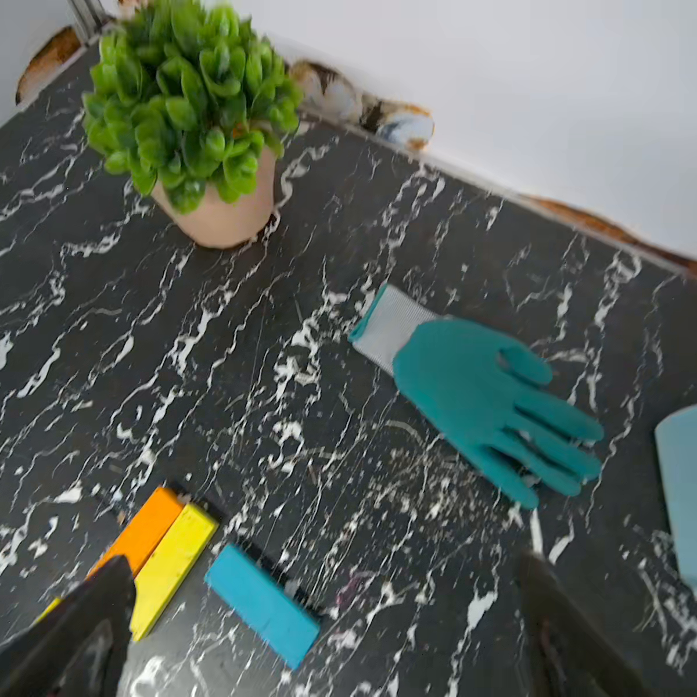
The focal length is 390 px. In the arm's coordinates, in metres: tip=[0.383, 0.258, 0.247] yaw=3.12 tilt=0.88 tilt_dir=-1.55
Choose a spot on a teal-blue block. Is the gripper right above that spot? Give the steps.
Teal-blue block: at (284, 625)
Where the gripper would land: (346, 548)
Gap right in the picture ≈ -0.045 m
Gap up in the picture ≈ -0.048 m
Picture right, in the arm's axes = (cos(yaw), sin(yaw)) = (cos(3.12), sin(3.12)) = (-1.000, 0.022)
Picture up, in the arm's axes = (-sin(yaw), cos(yaw)) = (-0.022, -1.000)
Move = gap right · picture right + gap up · picture up = -0.045 · (-1.000, 0.022) + (-0.048) · (-0.022, -1.000) = (0.046, 0.047) m
Target = tip + move = (0.383, 0.258) + (0.046, 0.047) = (0.429, 0.305) m
Length of the move = √(0.046² + 0.047²) = 0.066 m
Lined up (within 0.02 m)? 0.066 ≥ 0.02, so no
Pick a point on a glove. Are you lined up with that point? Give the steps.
Glove: at (470, 376)
Where the gripper would land: (346, 548)
Gap right in the picture ≈ 0.106 m
Gap up in the picture ≈ 0.124 m
Picture right, in the arm's axes = (cos(yaw), sin(yaw)) = (cos(3.12), sin(3.12)) = (-1.000, 0.022)
Picture up, in the arm's axes = (-sin(yaw), cos(yaw)) = (-0.022, -1.000)
Move = gap right · picture right + gap up · picture up = 0.106 · (-1.000, 0.022) + 0.124 · (-0.022, -1.000) = (-0.109, -0.122) m
Target = tip + move = (0.383, 0.258) + (-0.109, -0.122) = (0.274, 0.136) m
Length of the move = √((-0.109)² + (-0.122)²) = 0.164 m
Lined up (within 0.02 m)? 0.164 ≥ 0.02, so no
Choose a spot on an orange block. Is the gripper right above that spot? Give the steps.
Orange block: at (153, 521)
Where the gripper would land: (346, 548)
Gap right in the picture ≈ -0.154 m
Gap up in the picture ≈ 0.018 m
Picture right, in the arm's axes = (cos(yaw), sin(yaw)) = (cos(3.12), sin(3.12)) = (-1.000, 0.022)
Picture up, in the arm's axes = (-sin(yaw), cos(yaw)) = (-0.022, -1.000)
Move = gap right · picture right + gap up · picture up = -0.154 · (-1.000, 0.022) + 0.018 · (-0.022, -1.000) = (0.154, -0.021) m
Target = tip + move = (0.383, 0.258) + (0.154, -0.021) = (0.537, 0.237) m
Length of the move = √(0.154² + (-0.021)²) = 0.155 m
Lined up (within 0.02 m)? 0.155 ≥ 0.02, so no
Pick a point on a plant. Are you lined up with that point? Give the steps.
Plant: at (195, 97)
Where the gripper would land: (346, 548)
Gap right in the picture ≈ -0.092 m
Gap up in the picture ≈ 0.253 m
Picture right, in the arm's axes = (cos(yaw), sin(yaw)) = (cos(3.12), sin(3.12)) = (-1.000, 0.022)
Picture up, in the arm's axes = (-sin(yaw), cos(yaw)) = (-0.022, -1.000)
Move = gap right · picture right + gap up · picture up = -0.092 · (-1.000, 0.022) + 0.253 · (-0.022, -1.000) = (0.086, -0.255) m
Target = tip + move = (0.383, 0.258) + (0.086, -0.255) = (0.469, 0.003) m
Length of the move = √(0.086² + (-0.255)²) = 0.269 m
Lined up (within 0.02 m)? 0.269 ≥ 0.02, so no
